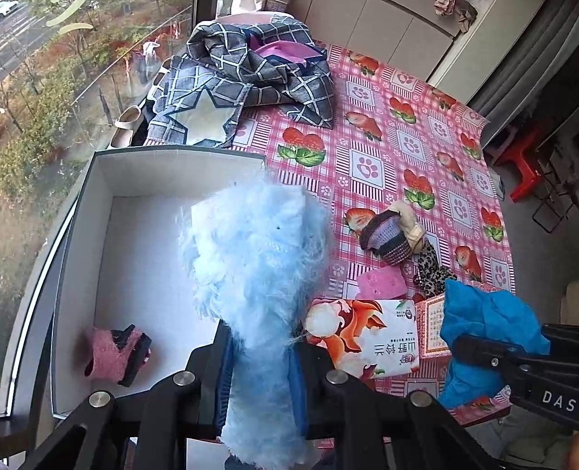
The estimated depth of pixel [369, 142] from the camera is 0.519 meters.
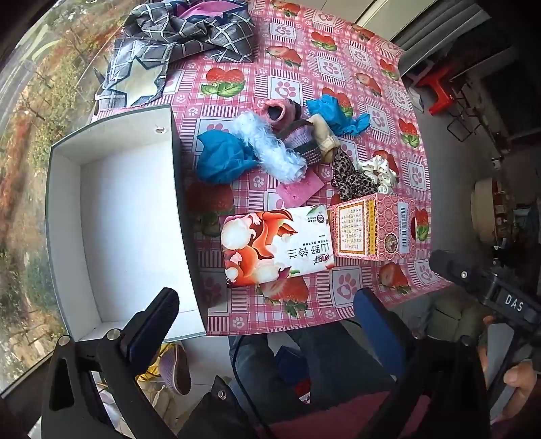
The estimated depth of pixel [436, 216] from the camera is 1.196 meters.
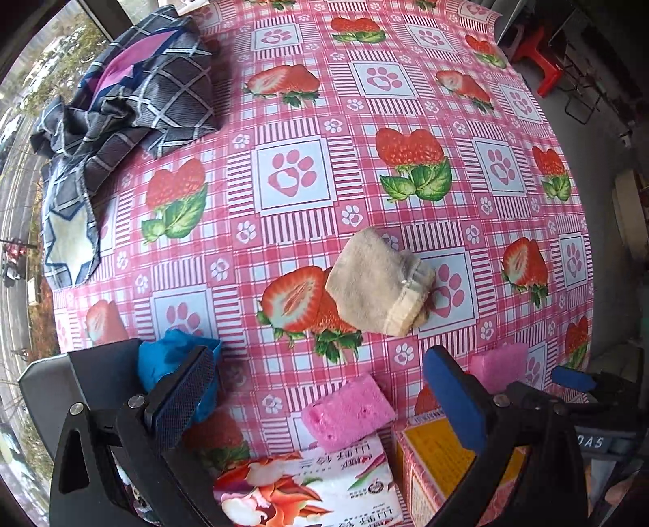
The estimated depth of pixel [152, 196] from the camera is 0.209 meters.
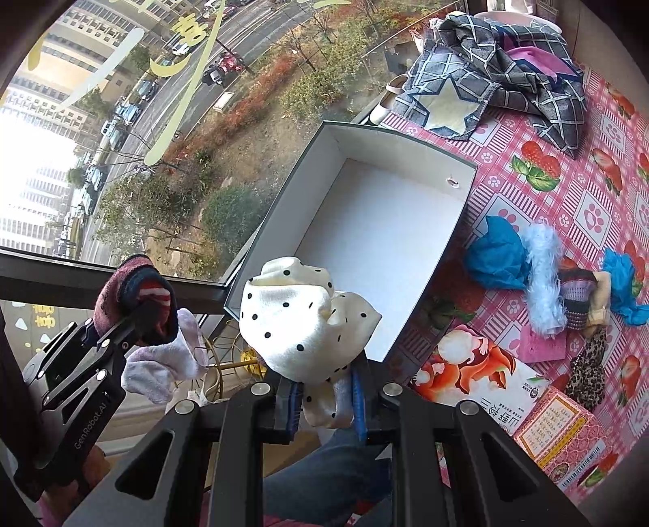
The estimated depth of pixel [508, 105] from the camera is 0.245 meters.
